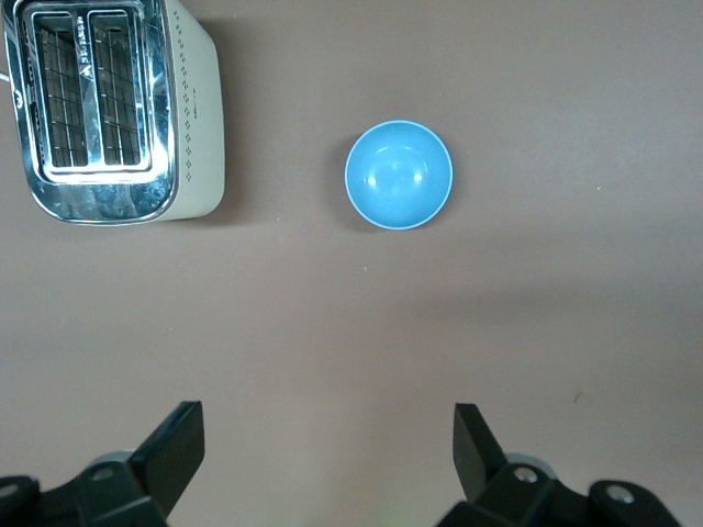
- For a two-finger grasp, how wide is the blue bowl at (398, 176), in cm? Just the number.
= 13.8
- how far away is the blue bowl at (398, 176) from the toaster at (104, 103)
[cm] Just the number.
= 34.2
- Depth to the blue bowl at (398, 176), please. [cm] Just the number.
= 56.3
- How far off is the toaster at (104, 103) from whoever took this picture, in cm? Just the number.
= 43.1
